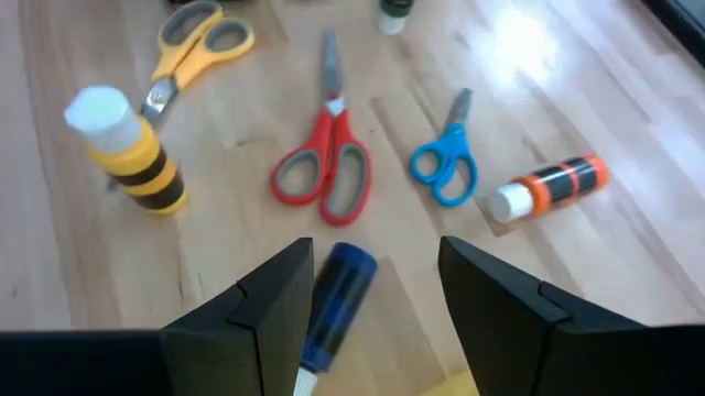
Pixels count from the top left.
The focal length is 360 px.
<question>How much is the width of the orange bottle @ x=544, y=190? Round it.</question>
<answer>3 cm</answer>
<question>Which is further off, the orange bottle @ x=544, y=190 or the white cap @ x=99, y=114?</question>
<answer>the orange bottle</answer>
